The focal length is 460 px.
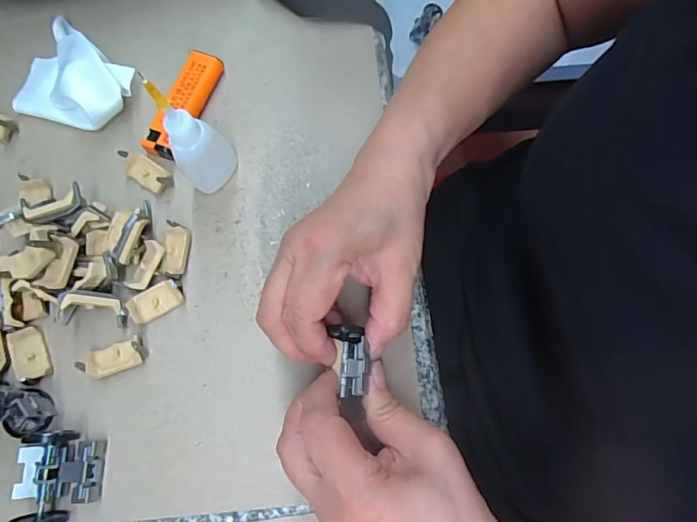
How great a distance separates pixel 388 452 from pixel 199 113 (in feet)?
0.839

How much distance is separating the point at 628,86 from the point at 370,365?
0.170 metres

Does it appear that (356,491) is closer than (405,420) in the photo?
Yes

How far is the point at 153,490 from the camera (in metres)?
0.264

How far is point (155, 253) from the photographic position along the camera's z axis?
0.952ft

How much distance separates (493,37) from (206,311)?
0.242m

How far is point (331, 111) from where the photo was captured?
33.0cm

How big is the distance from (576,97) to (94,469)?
1.078ft

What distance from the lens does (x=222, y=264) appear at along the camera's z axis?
0.300 metres

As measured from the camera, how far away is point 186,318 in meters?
0.291

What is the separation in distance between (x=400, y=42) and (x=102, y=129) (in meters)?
0.456

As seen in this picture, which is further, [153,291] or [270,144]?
[270,144]

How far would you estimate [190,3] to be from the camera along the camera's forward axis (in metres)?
0.358

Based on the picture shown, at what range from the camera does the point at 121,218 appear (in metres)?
0.285

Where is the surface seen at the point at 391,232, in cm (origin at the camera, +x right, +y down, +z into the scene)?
(2.2, -1.4, 23.2)

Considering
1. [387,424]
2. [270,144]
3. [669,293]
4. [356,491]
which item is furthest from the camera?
[270,144]

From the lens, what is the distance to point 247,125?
326mm

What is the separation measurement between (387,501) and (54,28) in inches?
15.00

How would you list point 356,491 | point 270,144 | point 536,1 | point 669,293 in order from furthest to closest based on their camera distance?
point 270,144, point 536,1, point 356,491, point 669,293

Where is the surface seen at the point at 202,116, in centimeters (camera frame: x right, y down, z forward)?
(-10.4, -10.2, 33.1)

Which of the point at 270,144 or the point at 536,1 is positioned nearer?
the point at 536,1

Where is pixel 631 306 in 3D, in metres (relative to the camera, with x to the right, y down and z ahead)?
(0.112, 0.018, 0.181)

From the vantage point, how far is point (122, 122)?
33.0cm
